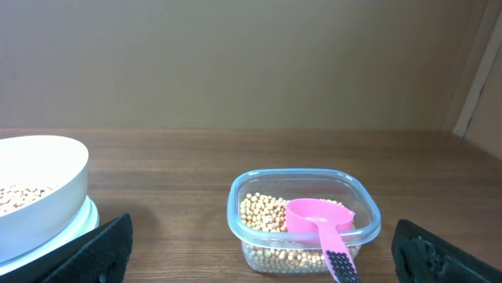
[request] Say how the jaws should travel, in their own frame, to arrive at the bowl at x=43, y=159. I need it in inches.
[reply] 11.0 inches to the left, then 3.9 inches down, then 8.7 inches forward
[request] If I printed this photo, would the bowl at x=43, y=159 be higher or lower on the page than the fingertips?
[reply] higher
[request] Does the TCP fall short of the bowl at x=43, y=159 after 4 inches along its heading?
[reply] yep
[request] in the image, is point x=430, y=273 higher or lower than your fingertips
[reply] lower
